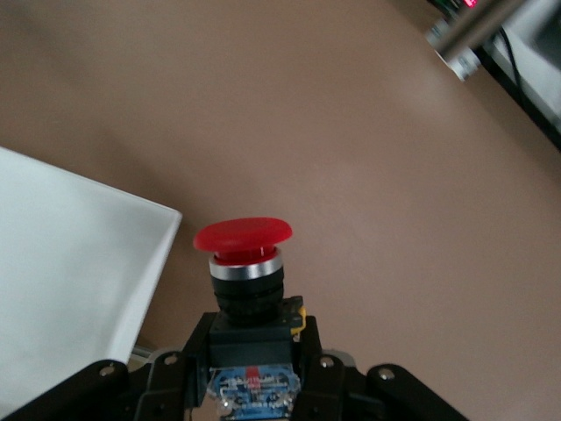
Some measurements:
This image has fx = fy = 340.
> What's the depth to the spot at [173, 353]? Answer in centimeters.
Maybe 12.2 centimeters.
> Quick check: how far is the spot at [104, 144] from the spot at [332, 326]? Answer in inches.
It comes to 15.9 inches.
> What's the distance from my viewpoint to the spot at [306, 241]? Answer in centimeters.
Around 47.2 centimeters.
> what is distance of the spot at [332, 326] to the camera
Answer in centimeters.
It's about 47.1 centimeters away.
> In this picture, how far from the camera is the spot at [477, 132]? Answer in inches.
18.9 inches, roughly.
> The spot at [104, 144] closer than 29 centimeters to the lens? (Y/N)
N
